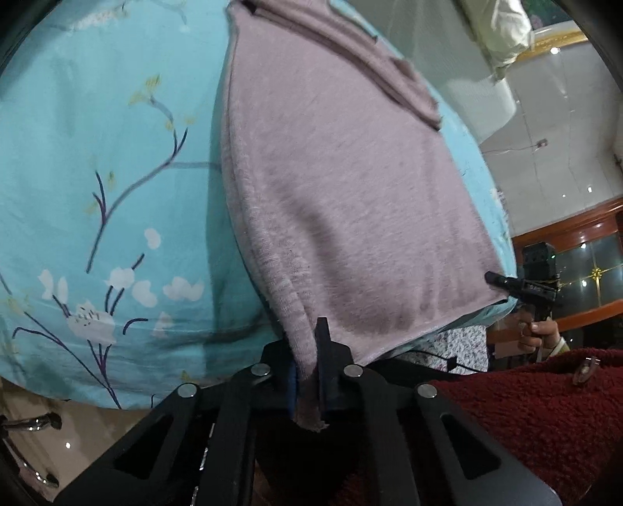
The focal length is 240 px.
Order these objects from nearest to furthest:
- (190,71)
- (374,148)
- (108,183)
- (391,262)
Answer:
(108,183) < (190,71) < (391,262) < (374,148)

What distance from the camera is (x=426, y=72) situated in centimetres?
50.6

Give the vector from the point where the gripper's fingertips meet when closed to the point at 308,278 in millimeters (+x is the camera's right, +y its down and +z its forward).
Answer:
(1, -24, 26)

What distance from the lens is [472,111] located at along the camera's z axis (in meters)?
0.632

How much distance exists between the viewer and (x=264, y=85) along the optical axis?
17.1cm

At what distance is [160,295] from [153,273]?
1.1 cm

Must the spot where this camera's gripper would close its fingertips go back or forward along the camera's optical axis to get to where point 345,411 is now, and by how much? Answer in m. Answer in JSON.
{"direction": "back", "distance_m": 0.065}

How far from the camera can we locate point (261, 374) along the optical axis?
0.249ft

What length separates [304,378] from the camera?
8.7cm

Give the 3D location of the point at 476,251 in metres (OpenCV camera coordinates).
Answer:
(0.296, -0.019, 0.343)

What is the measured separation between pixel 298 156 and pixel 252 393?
0.538 feet

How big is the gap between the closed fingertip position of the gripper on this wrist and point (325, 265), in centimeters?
5.0

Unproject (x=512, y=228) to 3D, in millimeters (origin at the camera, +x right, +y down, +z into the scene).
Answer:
(1992, -324, 1682)

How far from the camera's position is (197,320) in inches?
4.28

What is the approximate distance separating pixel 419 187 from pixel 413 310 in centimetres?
17.4

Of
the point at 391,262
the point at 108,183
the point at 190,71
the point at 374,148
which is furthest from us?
the point at 374,148

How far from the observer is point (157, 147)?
106 mm

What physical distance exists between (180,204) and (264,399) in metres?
0.100

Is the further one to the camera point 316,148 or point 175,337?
point 316,148

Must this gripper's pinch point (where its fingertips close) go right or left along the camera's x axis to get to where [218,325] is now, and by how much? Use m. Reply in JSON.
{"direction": "left", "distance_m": 0.046}

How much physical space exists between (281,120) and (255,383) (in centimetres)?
18.7

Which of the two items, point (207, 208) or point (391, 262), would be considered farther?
point (391, 262)

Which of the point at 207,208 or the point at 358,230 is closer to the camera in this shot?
the point at 207,208

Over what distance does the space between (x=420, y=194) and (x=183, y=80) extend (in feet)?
0.962

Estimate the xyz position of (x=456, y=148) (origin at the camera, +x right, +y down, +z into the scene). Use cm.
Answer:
(40.9, -31.3, 51.2)

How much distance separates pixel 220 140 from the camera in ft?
0.429

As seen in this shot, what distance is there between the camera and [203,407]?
0.063 meters
